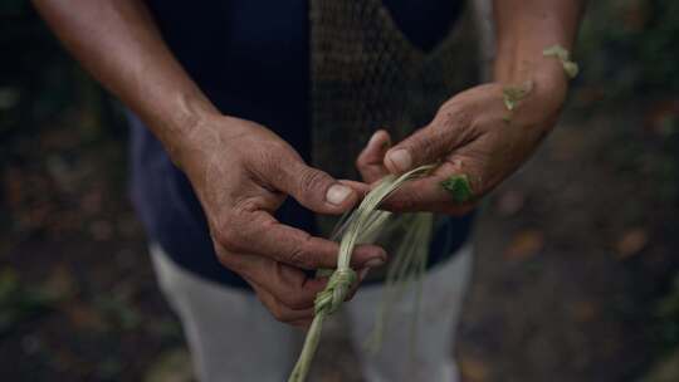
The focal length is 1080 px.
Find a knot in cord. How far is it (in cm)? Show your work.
Pixel: (335, 290)
Edges: (318, 313), (351, 269)
Size in pixels = √((351 - 318)² + (313 - 269)²) = 55 px
True size ≈ 2.8 cm
Distance from the camera = focal length × true size / size in pixels = 1080 × 2.8 / 55 = 55.0 cm
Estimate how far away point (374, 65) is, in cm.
68.7
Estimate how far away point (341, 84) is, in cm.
68.3
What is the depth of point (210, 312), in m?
0.800
